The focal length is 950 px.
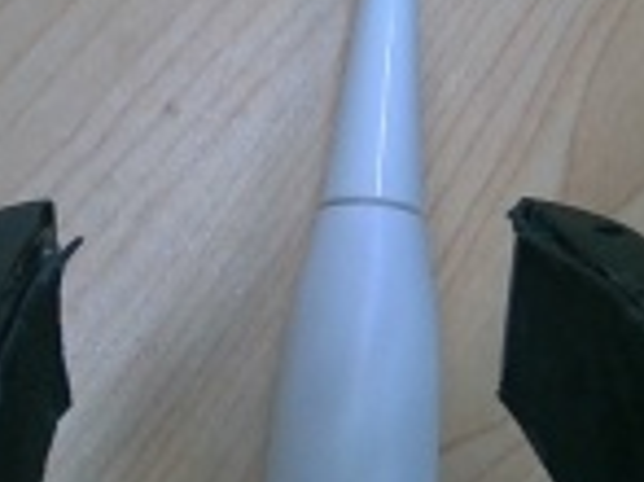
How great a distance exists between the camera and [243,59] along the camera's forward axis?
0.167m

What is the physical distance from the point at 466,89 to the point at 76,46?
69 millimetres

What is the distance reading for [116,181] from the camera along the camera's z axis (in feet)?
0.523

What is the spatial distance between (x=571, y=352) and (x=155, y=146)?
90 millimetres

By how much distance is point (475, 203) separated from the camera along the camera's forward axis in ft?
0.546

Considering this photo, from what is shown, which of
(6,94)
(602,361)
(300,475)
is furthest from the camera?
(6,94)

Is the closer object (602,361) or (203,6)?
(602,361)

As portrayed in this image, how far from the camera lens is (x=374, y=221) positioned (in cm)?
15.0

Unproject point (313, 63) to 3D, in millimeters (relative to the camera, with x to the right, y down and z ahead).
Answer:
(-2, -31, 168)

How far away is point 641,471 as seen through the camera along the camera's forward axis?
0.082 m

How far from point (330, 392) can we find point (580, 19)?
83 millimetres

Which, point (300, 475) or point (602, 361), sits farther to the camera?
point (300, 475)

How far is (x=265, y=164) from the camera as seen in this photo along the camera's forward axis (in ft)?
0.535

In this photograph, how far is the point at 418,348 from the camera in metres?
0.146

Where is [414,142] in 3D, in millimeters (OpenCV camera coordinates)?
(14, -16, 160)

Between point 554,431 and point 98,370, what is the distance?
0.081m

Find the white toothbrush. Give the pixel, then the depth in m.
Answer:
(357,352), 0.143 m

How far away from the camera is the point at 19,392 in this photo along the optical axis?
84 millimetres
